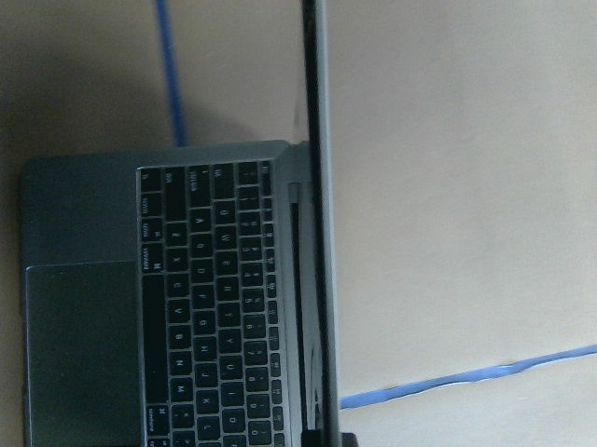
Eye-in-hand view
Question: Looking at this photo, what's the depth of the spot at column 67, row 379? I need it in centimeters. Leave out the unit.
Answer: 31.6

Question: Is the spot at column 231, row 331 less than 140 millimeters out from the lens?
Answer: no

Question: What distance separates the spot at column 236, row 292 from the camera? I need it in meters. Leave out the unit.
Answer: 0.314

